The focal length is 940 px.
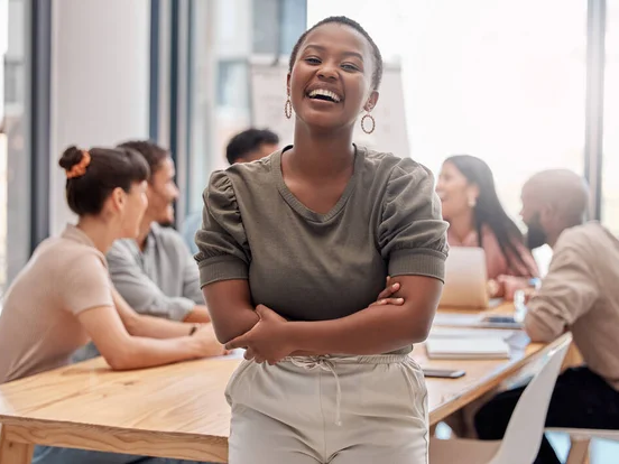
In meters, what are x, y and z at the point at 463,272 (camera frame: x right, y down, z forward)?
(0.66, 0.17, 4.02)

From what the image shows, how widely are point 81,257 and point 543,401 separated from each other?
1.29 metres

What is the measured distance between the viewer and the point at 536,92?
533 cm

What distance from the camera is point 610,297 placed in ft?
10.1

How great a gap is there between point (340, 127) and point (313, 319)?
1.07 feet

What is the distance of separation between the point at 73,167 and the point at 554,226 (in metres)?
1.66

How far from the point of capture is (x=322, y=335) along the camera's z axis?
4.87 ft

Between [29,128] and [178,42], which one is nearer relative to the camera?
[29,128]

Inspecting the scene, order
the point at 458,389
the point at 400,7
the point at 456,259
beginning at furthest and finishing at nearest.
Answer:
the point at 400,7 > the point at 456,259 > the point at 458,389

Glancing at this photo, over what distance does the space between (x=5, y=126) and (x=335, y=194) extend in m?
3.31

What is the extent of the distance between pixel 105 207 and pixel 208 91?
343cm

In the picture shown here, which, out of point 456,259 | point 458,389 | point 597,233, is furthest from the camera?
point 456,259

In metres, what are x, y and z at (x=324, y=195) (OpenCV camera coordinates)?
(0.03, -0.06, 1.59)

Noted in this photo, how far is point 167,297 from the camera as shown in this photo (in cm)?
342

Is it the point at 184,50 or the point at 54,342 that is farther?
the point at 184,50

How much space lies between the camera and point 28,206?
15.2 ft

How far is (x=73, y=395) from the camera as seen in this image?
7.30 feet

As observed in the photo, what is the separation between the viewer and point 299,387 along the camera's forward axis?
1.50 metres

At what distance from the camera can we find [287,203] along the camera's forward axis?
1.58 meters

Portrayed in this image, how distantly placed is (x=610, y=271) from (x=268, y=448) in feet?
6.27

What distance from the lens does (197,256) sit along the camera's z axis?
160cm

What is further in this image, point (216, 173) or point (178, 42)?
point (178, 42)

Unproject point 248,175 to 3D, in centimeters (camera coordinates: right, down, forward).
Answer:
(-11, -10, 162)
